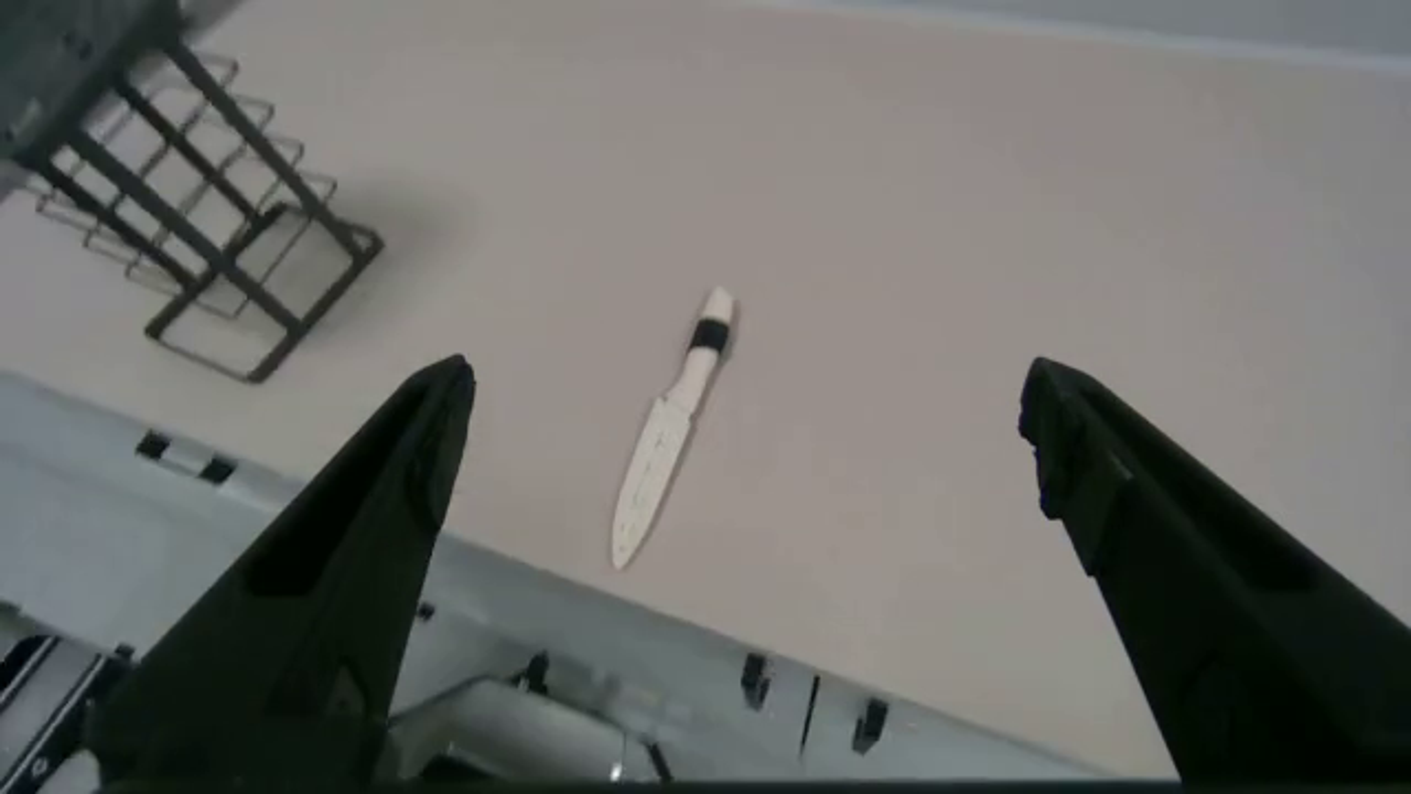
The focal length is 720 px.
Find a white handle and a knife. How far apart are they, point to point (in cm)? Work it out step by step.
White handle: at (717, 312), depth ≈ 46.6 cm
Knife: at (673, 406), depth ≈ 43.7 cm
Offset in the image plane ≈ 6.7 cm
Depth offset = 46.6 - 43.7 = 2.9 cm
Total distance = √(offset in the image plane² + depth offset²) = √(6.7² + 2.9²) = 7.3 cm
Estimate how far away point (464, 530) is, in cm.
42.6
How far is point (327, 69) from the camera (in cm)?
65.7
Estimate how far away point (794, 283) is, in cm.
47.8
